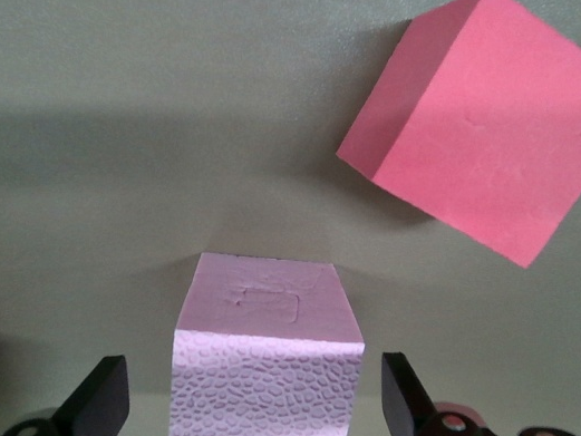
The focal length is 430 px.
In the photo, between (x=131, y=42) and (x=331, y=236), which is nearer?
(x=131, y=42)

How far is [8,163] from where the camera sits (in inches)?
6.78

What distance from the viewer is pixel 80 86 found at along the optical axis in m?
0.17

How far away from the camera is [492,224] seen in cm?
13.2

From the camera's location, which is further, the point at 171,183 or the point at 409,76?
the point at 171,183

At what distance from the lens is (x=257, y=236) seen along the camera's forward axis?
0.19m

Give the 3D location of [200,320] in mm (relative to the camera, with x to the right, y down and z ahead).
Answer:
(-29, 33, 138)

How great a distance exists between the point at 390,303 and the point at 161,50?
0.15m

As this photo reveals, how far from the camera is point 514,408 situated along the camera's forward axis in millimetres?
228

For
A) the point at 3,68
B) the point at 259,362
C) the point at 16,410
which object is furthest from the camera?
the point at 16,410

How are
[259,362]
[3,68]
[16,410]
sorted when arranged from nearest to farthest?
1. [259,362]
2. [3,68]
3. [16,410]

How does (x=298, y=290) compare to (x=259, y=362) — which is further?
(x=298, y=290)

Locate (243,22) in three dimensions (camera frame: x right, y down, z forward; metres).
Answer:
(-0.018, -0.075, 0.164)

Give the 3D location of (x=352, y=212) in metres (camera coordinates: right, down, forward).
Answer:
(0.027, -0.003, 0.190)

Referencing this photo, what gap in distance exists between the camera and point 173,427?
0.14 metres

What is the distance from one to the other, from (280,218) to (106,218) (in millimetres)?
74

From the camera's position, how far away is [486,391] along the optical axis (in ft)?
0.73

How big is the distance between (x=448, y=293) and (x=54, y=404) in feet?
0.64

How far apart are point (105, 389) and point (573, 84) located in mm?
165

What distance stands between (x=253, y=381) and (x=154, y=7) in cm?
13.9

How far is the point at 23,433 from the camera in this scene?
0.10 m

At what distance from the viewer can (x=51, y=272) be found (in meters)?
0.19
